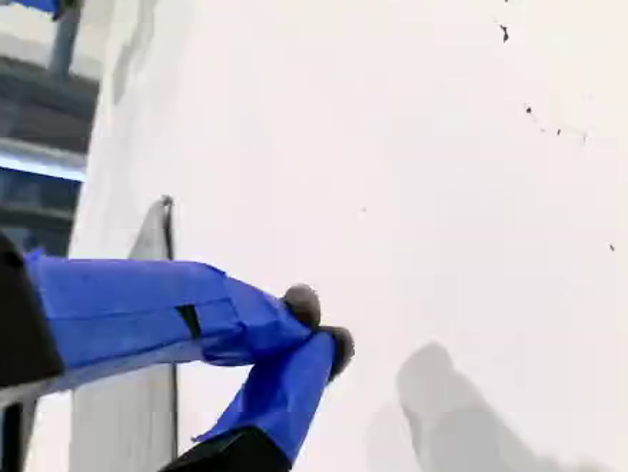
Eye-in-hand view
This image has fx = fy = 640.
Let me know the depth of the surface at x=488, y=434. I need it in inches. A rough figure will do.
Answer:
5 inches.
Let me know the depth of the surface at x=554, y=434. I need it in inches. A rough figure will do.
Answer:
4 inches.
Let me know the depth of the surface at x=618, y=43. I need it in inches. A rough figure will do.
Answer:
4 inches.
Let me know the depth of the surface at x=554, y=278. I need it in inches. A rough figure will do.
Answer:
5 inches.
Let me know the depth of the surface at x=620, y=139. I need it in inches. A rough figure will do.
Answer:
4 inches.
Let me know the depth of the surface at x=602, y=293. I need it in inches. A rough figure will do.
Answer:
4 inches.
